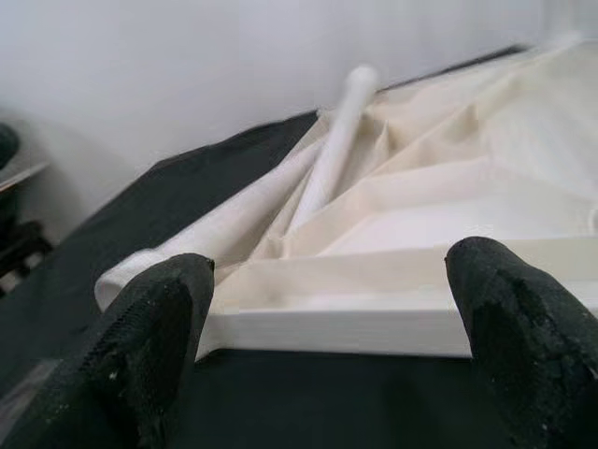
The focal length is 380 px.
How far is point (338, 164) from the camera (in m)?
0.324
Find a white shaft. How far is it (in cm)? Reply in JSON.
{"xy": [327, 172], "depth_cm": 31.5}
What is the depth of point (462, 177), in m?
0.256
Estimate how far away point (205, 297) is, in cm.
9.2
